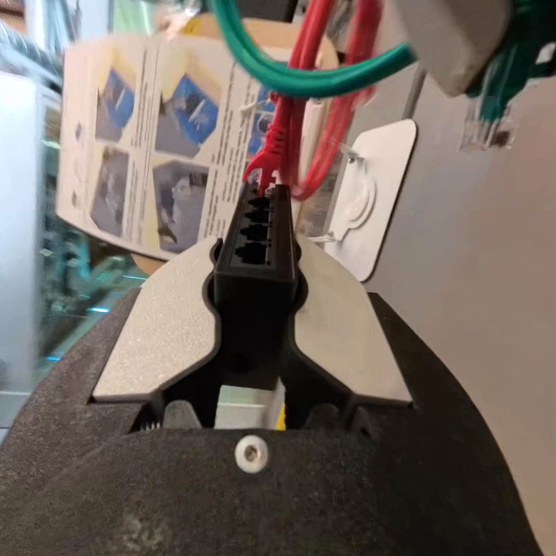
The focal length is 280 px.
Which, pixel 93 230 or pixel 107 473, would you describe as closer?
pixel 107 473

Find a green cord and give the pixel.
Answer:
(247, 43)

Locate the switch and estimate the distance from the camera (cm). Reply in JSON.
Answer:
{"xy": [256, 249], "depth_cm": 9.4}

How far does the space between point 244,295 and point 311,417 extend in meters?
0.04

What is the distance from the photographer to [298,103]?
11.1 cm

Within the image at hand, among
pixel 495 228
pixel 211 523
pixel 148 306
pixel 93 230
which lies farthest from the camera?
pixel 93 230

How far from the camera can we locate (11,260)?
2.30m

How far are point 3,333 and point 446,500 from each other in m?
3.65

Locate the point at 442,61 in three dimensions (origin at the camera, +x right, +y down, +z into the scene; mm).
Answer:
(35, -47, 60)

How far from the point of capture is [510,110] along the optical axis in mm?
249

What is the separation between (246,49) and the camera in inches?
3.55

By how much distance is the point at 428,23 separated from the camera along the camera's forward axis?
0.05 meters

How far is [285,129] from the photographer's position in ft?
0.38

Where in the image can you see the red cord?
(274,140)

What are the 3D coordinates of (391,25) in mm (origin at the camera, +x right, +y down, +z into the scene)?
(172, -393, 422)

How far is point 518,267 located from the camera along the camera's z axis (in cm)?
23.4

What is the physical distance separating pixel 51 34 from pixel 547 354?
389.0 cm

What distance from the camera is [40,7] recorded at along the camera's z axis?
84.54 inches

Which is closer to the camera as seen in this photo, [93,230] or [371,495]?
[371,495]

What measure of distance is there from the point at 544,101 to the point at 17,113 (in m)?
3.10
